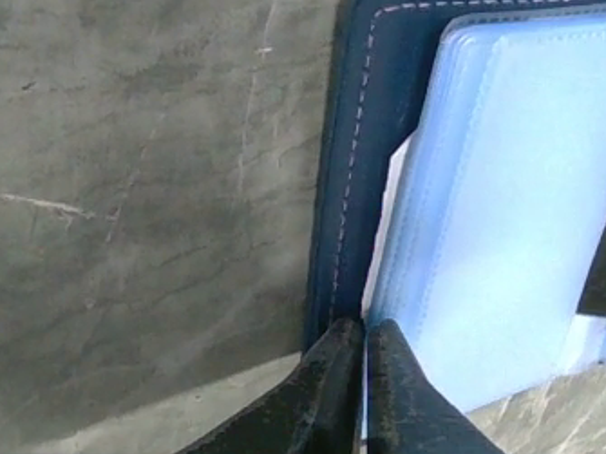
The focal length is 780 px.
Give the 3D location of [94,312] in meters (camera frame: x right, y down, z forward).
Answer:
(-0.032, 0.013, 0.126)

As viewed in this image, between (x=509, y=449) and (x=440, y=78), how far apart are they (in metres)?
0.13

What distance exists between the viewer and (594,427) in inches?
9.03

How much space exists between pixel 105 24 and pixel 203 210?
3.3 centimetres

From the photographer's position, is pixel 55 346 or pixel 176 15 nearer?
pixel 176 15

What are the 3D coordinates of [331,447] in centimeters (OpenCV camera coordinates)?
(0.4, 2.8, 9.8)

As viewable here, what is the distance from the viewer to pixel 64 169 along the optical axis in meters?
0.11

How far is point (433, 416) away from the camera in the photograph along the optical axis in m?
0.09

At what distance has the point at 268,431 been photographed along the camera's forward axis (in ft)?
0.29

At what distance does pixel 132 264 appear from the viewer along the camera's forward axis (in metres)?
0.12

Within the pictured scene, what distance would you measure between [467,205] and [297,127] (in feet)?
0.12

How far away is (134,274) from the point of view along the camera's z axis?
0.411 ft

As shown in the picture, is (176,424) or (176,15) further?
(176,424)

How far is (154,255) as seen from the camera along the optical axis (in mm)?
125

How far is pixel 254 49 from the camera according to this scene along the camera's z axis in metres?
0.11

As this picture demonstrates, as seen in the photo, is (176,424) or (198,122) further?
(176,424)

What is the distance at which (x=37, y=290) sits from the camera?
120mm

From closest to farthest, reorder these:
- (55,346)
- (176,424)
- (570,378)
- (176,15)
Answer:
(176,15), (55,346), (176,424), (570,378)

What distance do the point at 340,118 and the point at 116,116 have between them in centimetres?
3.4

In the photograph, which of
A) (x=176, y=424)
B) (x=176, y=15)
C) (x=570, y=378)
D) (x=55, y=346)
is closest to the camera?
(x=176, y=15)

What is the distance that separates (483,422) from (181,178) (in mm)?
116

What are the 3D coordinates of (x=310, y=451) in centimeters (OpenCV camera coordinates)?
(0.1, 2.4, 8.4)

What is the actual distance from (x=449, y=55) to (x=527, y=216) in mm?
42
